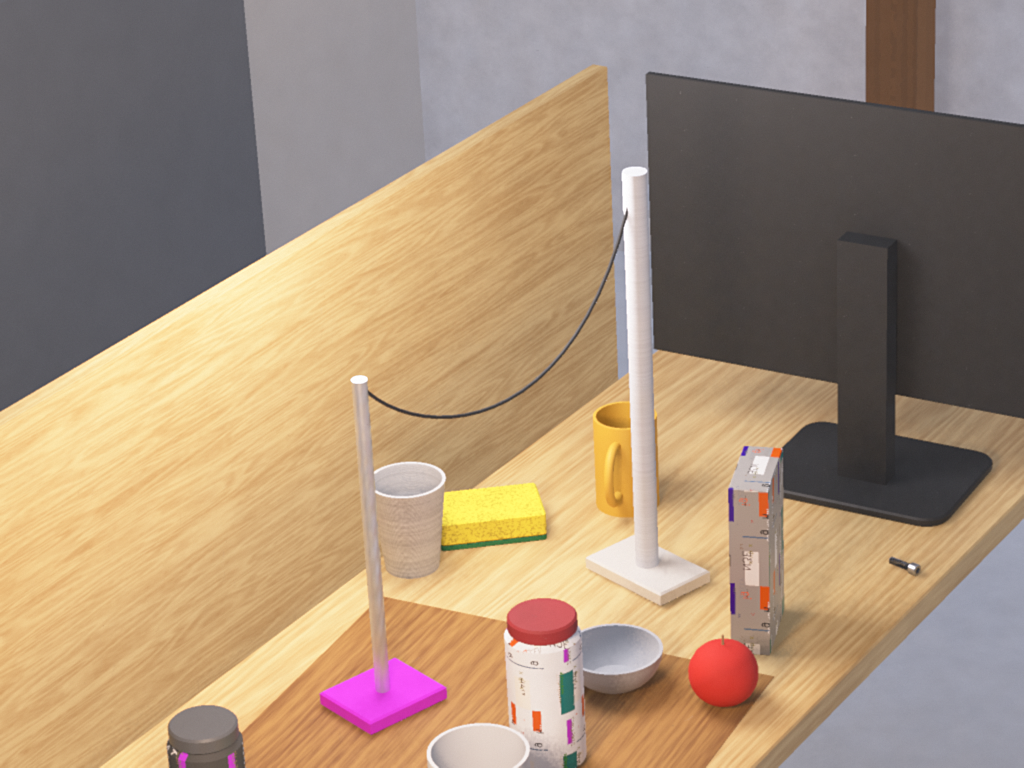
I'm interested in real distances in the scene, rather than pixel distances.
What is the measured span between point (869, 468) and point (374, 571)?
0.644m

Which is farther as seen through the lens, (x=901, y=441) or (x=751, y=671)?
(x=901, y=441)

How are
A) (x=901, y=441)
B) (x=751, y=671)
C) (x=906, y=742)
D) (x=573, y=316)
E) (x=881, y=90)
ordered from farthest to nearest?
(x=881, y=90), (x=906, y=742), (x=573, y=316), (x=901, y=441), (x=751, y=671)

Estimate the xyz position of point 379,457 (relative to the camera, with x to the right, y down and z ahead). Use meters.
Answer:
(-0.147, 0.082, 3.329)

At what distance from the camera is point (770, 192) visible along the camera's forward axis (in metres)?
3.103

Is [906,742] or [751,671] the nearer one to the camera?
[751,671]

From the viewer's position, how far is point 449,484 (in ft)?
11.374

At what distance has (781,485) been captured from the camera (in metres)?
2.872

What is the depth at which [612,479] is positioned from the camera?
10.088ft

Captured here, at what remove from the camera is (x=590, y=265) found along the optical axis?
3643 millimetres

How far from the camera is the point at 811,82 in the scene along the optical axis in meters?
5.223

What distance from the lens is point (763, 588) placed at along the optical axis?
2.834m

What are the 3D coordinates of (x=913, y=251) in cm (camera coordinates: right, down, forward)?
(40.8, -13.5, 304.7)

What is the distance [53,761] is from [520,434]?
84.8 cm

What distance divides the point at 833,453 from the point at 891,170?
13.85 inches

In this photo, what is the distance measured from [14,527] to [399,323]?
24.89 inches

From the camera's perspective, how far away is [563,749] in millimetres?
2676
